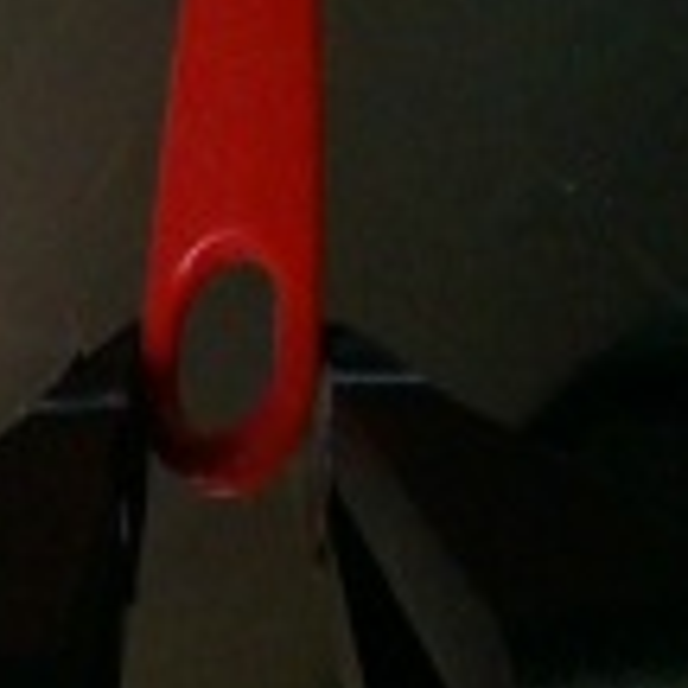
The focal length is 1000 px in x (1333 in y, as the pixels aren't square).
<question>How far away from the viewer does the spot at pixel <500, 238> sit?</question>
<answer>Depth: 0.350 meters.</answer>
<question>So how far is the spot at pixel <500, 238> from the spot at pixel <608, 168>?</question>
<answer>About 0.038 meters.</answer>
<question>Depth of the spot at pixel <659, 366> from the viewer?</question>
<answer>The depth is 0.374 meters.</answer>
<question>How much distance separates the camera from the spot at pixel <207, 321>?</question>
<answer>Close to 0.377 meters.</answer>
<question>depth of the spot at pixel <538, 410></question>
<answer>0.387 meters from the camera.</answer>
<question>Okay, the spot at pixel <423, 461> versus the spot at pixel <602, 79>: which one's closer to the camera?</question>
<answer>The spot at pixel <423, 461> is the nearer one.</answer>
